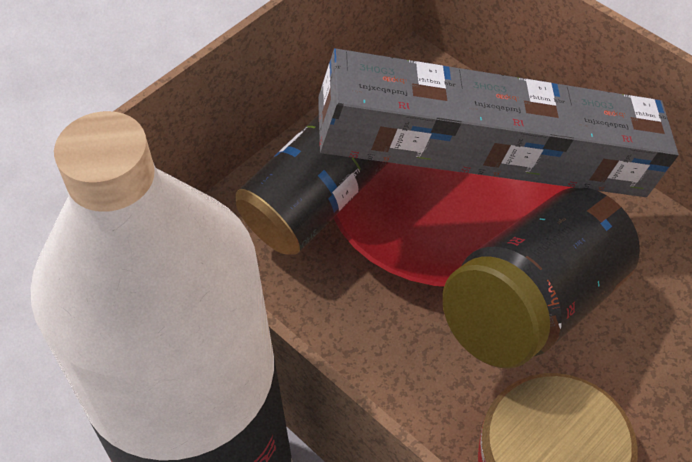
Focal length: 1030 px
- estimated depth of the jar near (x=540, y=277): 21.0 in
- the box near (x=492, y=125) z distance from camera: 22.0 in
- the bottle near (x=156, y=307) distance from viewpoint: 14.4 in
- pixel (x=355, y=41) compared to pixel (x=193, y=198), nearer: pixel (x=193, y=198)
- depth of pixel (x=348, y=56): 22.2 in
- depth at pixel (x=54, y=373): 25.1 in
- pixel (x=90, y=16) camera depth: 32.2 in
